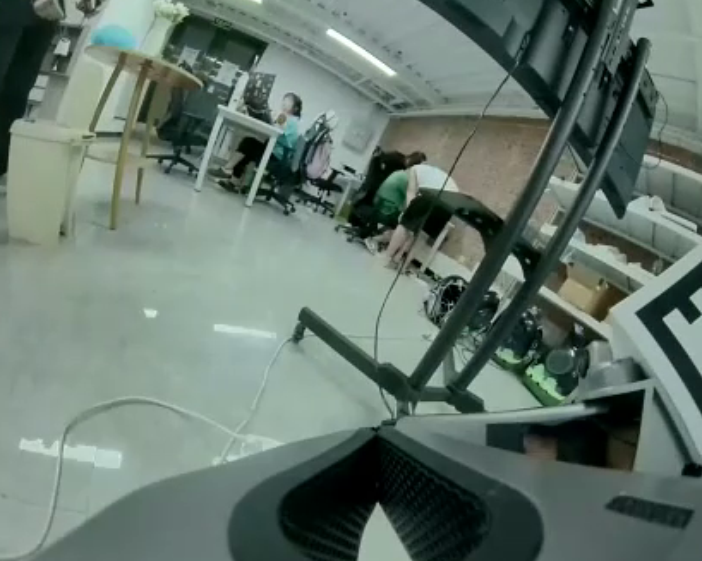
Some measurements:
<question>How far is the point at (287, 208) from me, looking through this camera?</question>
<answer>Close to 2.975 m.</answer>
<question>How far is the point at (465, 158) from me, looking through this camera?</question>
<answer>Close to 3.481 m.</answer>
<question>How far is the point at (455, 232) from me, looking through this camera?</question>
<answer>Close to 3.339 m.</answer>
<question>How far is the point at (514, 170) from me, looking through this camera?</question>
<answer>Close to 2.792 m.</answer>
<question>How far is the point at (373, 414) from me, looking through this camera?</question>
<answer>Close to 0.693 m.</answer>
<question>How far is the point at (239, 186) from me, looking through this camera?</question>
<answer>Close to 2.752 m.</answer>
